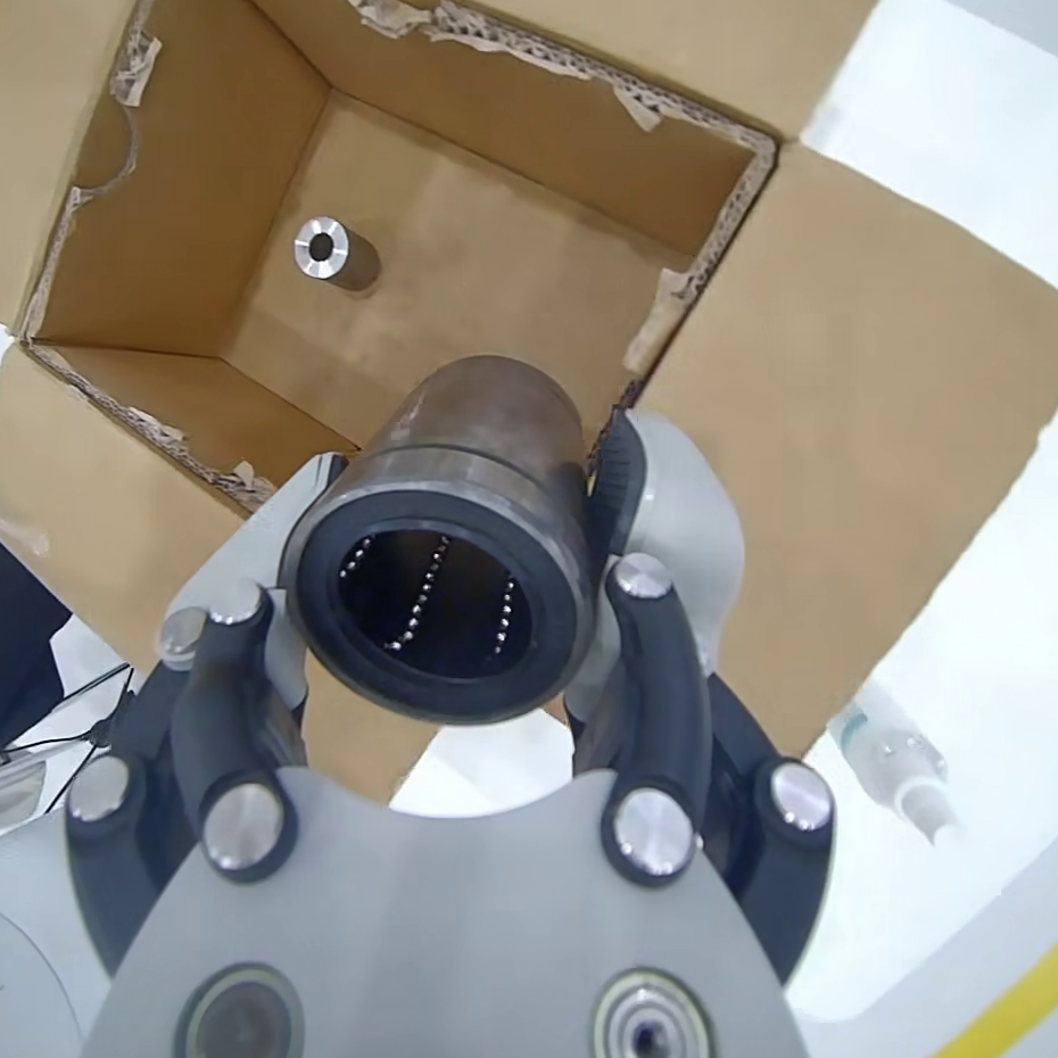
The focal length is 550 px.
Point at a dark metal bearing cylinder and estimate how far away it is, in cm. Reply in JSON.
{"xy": [438, 575], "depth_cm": 10.8}
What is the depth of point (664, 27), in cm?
18.2
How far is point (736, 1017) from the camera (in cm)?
4.6
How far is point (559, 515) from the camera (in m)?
0.091
